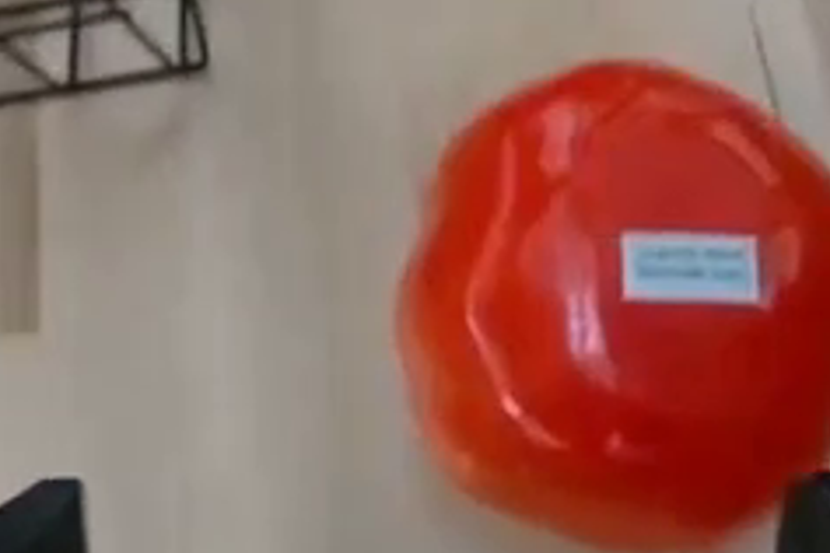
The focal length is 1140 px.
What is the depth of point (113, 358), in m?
0.249
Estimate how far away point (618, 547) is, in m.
0.181
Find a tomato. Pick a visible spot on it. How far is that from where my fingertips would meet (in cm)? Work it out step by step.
Where the fingertips would meet: pixel (441, 527), depth ≈ 11.0 cm
Tomato: pixel (639, 302), depth ≈ 16.5 cm
Forward = object depth - fingertip depth = 16.5 - 11.0 = 5.5 cm
Right of the fingertips ≈ 3.4 cm
Down from the fingertips ≈ -2.3 cm
Straight-line distance = √(forward² + right² + down²) = √(5.5² + 3.4² + (-2.3)²) = 6.9 cm
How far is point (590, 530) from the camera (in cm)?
17.8
